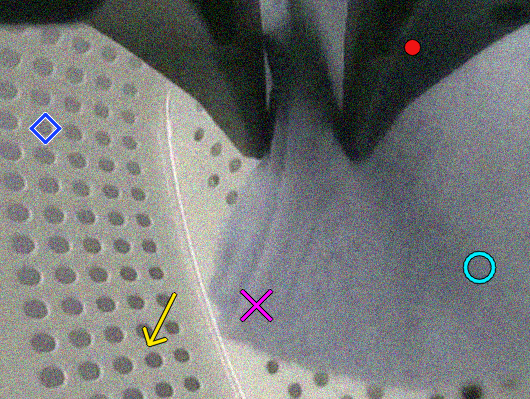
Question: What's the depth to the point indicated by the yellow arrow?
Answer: Roughly 245 mm.

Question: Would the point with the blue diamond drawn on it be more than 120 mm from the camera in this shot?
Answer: yes

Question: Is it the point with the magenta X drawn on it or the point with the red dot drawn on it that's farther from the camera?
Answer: The point with the magenta X drawn on it is further away.

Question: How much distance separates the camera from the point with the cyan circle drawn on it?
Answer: Somewhere near 153 mm.

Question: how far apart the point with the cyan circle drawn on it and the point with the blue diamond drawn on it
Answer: Somewhere around 178 mm.

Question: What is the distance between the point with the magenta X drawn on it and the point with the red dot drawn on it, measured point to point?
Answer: Looks like 70 mm.

